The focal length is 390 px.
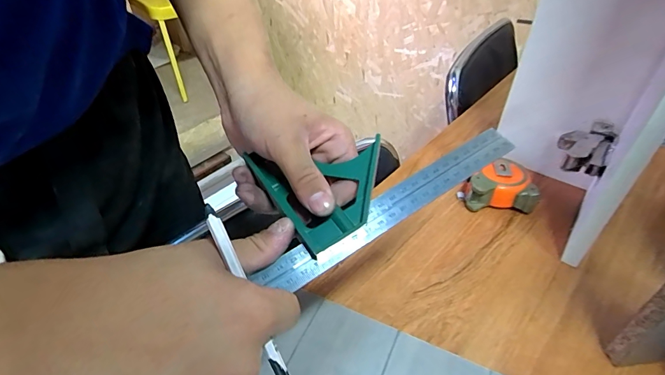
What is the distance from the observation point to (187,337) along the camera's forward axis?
0.579 ft

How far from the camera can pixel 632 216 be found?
0.54 metres

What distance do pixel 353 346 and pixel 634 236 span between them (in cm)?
40.9

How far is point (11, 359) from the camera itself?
153 mm

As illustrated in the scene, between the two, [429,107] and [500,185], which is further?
[429,107]

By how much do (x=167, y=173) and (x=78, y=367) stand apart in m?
0.31

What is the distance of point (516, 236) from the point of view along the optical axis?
0.50 metres

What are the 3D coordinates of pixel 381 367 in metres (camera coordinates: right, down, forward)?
(0.045, 0.166, 0.359)

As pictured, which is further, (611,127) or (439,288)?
(611,127)

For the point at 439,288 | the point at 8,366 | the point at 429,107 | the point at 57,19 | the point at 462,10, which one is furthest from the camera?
the point at 429,107

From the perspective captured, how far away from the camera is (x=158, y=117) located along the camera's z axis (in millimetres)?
430

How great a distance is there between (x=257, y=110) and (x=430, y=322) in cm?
29.2

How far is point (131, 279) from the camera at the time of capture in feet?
0.59

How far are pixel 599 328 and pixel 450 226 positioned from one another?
7.61 inches

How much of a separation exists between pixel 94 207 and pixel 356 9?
4.192ft

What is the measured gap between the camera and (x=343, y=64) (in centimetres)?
158.4

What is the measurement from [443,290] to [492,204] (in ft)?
0.52

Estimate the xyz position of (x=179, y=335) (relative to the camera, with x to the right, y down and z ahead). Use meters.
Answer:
(-0.069, 0.067, 0.176)

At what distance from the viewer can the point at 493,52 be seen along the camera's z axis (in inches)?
34.83

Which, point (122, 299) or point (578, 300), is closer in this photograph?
point (122, 299)

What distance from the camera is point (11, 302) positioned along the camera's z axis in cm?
15.7

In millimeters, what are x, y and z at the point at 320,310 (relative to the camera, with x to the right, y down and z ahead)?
(-13, 128, 402)

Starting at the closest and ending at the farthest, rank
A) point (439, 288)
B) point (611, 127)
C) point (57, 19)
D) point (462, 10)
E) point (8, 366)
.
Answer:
point (8, 366)
point (57, 19)
point (439, 288)
point (611, 127)
point (462, 10)
